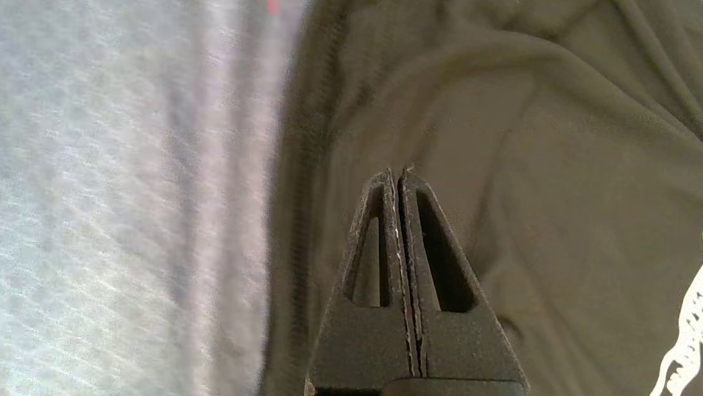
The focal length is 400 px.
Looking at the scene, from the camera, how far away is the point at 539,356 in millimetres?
228

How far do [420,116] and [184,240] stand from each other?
0.352 ft

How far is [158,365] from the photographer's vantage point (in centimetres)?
16.0

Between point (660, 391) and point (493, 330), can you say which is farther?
point (660, 391)

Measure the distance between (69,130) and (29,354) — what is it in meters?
0.082

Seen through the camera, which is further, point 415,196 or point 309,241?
point 309,241

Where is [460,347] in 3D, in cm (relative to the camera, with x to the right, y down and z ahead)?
(2.0, 2.7, 7.3)

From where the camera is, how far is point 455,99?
0.586 ft

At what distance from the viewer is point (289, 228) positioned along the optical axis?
0.166 meters

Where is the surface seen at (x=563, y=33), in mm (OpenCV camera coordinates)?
(106, -83, 200)

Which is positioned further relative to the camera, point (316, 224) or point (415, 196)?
point (316, 224)

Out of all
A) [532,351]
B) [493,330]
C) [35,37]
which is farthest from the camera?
[532,351]

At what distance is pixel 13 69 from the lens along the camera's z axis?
0.139 meters

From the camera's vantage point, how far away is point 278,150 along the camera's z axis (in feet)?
0.522

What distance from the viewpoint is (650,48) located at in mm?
217

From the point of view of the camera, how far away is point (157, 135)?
14.5 cm

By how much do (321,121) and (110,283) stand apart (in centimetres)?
9.8

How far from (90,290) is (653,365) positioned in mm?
335

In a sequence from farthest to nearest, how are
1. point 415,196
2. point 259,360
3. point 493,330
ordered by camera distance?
1. point 259,360
2. point 415,196
3. point 493,330

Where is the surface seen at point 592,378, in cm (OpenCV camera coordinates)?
(15.2, 11.3, 24.9)

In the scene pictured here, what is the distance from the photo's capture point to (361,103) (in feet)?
0.529

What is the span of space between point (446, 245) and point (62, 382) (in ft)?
0.498

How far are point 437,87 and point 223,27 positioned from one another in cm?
8.8
